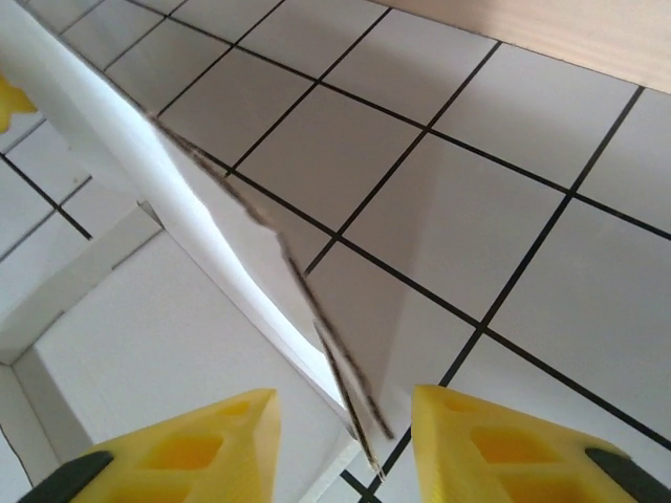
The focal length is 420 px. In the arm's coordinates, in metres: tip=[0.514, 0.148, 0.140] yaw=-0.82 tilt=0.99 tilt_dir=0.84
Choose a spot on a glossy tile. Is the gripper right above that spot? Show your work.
Glossy tile: at (537, 110)
Spot straight below the gripper: (380, 452)
Gap right in the picture ≈ 0.118 m
Gap up in the picture ≈ 0.201 m
Picture right, in the arm's axes = (cos(yaw), sin(yaw)) = (cos(-0.82), sin(-0.82)) = (0.682, -0.731)
Picture up, in the arm's axes = (-sin(yaw), cos(yaw)) = (0.731, 0.682)
Move = gap right × picture right + gap up × picture up = 0.118 × (0.682, -0.731) + 0.201 × (0.731, 0.682) = (0.227, 0.051) m
Target = tip + move = (0.514, 0.148) + (0.227, 0.051) = (0.741, 0.199) m
Distance to move = √(0.227² + 0.051²) = 0.233 m
Lined up (within 0.02 m)? 0.233 ≥ 0.02, so no
